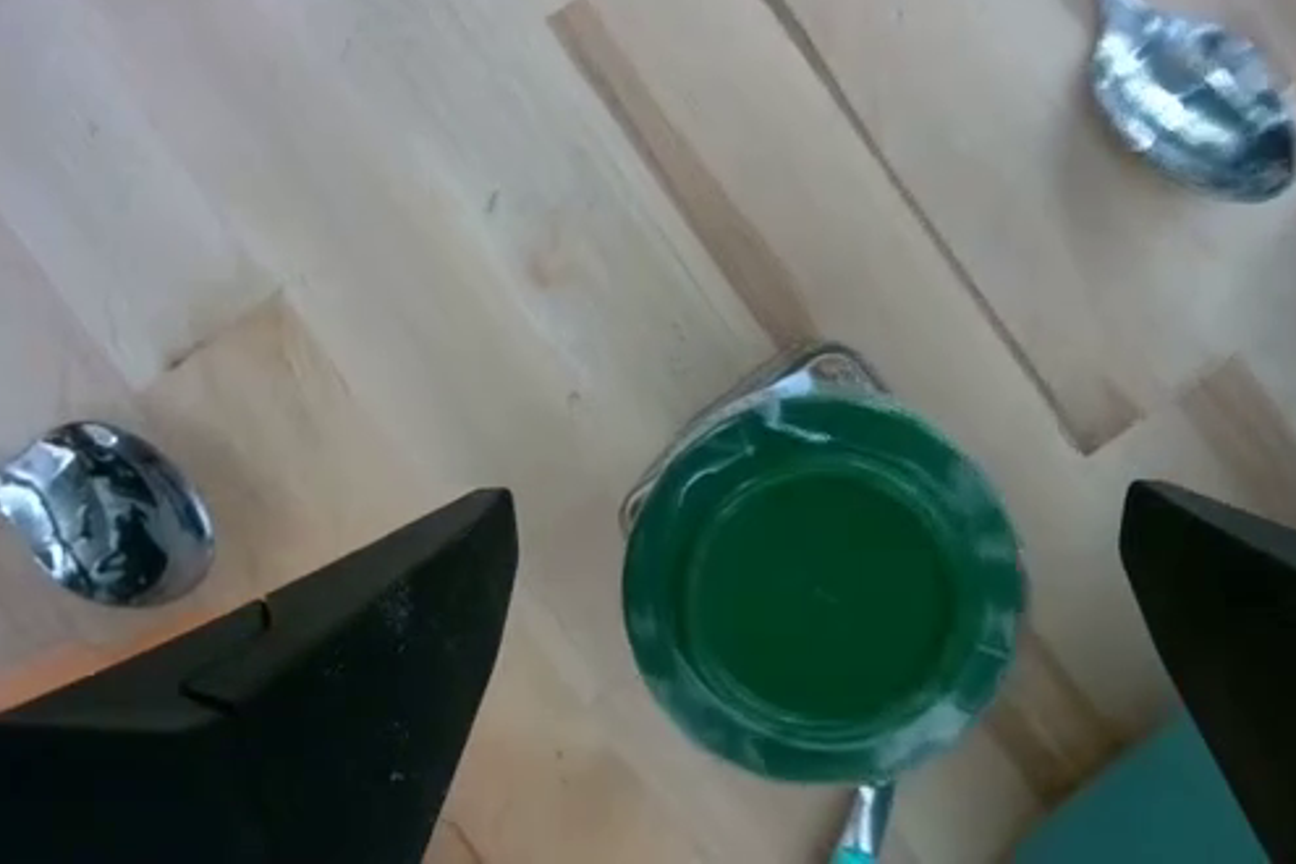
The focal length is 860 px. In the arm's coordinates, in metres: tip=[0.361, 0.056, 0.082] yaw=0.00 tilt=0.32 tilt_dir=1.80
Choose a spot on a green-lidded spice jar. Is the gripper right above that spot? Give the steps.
Green-lidded spice jar: at (820, 579)
Going straight down, the gripper lands at: (842, 532)
Error right in the picture ≈ -0.003 m
Error up in the picture ≈ -0.001 m
Picture right, in the arm's axes = (cos(yaw), sin(yaw)) = (cos(0.00), sin(0.00)) = (1.000, 0.000)
Picture up, in the arm's axes = (-sin(yaw), cos(yaw)) = (0.000, 1.000)
Move = error right × picture right + error up × picture up = -0.003 × (1.000, 0.000) + (-0.001) × (0.000, 1.000) = (-0.003, -0.001) m
Goal = tip + move = (0.361, 0.056) + (-0.003, -0.001) = (0.358, 0.055) m
Distance to move = √((-0.003)² + (-0.001)²) = 0.003 m
Lined up (within 0.02 m)? 0.003 < 0.02, so yes
